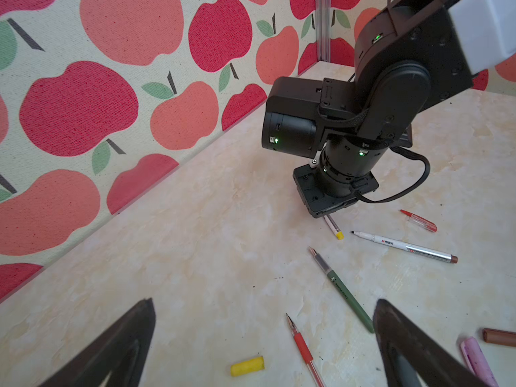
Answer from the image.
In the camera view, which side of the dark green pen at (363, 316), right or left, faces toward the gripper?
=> left
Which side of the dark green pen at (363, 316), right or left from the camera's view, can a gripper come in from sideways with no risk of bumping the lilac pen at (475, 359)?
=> left
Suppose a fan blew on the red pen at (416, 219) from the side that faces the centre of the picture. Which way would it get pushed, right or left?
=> right
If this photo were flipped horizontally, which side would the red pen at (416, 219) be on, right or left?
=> left
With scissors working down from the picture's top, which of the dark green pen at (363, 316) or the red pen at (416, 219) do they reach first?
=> the red pen
